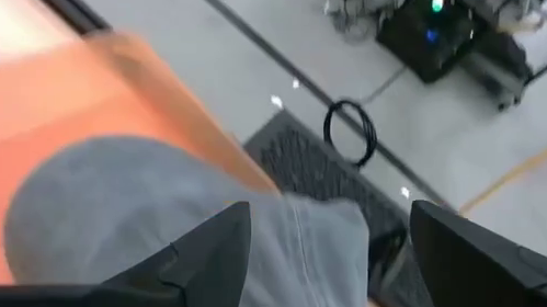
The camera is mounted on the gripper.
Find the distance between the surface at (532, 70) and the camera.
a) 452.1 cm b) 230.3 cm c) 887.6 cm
b
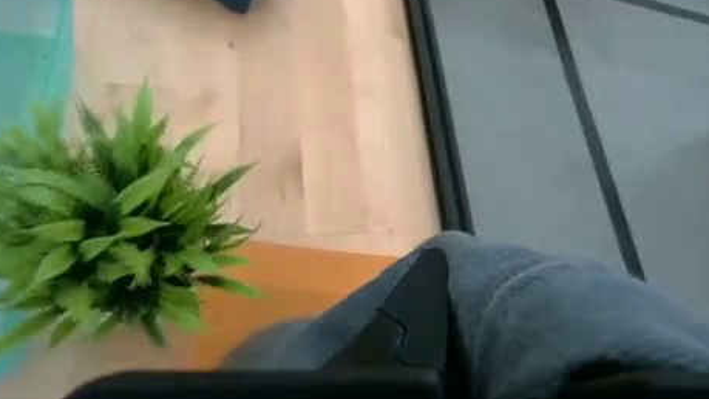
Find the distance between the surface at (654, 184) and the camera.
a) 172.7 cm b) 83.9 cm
a
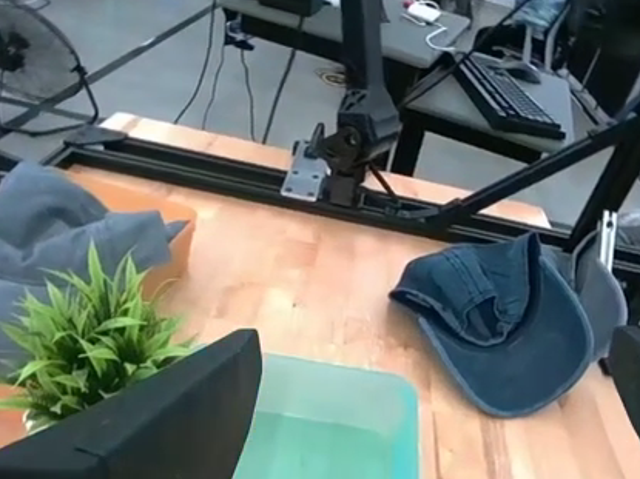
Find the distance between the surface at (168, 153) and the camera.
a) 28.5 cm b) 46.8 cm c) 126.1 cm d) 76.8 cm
d
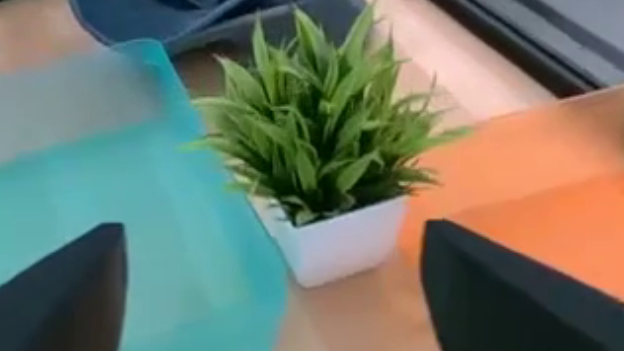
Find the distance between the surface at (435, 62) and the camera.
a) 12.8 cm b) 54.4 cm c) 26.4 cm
b
